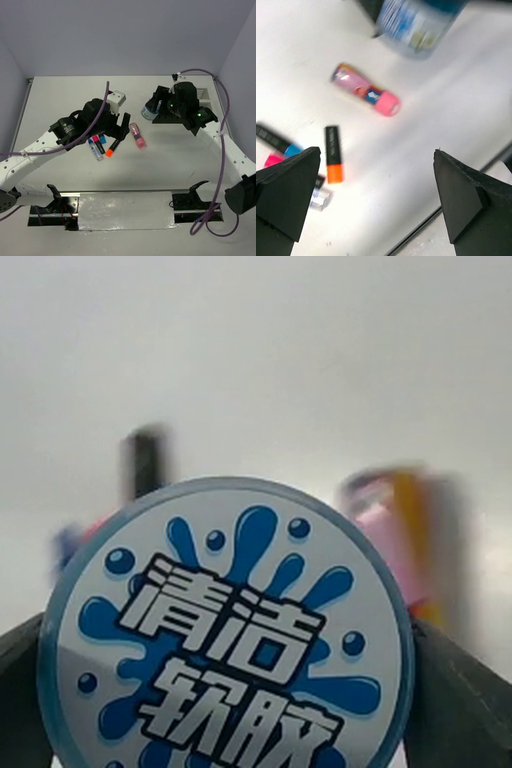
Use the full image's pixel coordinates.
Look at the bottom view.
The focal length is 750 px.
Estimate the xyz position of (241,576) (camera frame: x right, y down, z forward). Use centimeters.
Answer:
(-0.3, 1.1, 12.6)

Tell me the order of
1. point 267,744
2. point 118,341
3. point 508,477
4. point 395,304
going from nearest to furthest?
point 267,744 < point 508,477 < point 395,304 < point 118,341

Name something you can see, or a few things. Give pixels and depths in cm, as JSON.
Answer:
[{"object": "round blue-white tape roll", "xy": [227, 664], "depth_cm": 12.2}]

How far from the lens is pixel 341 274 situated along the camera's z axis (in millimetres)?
426

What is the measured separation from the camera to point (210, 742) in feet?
0.39

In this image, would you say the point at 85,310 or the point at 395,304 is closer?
the point at 395,304

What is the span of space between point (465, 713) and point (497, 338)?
1.040 feet

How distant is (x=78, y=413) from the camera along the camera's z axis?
1.693 ft

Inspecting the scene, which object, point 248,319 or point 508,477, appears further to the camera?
point 248,319

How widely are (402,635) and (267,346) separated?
345 millimetres

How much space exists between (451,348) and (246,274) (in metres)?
0.14

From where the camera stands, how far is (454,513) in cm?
37.7

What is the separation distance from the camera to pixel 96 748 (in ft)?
0.39

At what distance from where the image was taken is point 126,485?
0.48m

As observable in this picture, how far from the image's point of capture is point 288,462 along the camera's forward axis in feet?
1.41

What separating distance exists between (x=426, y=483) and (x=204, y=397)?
15.3cm

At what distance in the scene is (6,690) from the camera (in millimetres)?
111

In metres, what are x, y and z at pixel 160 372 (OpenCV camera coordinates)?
(-0.061, -0.089, 0.484)
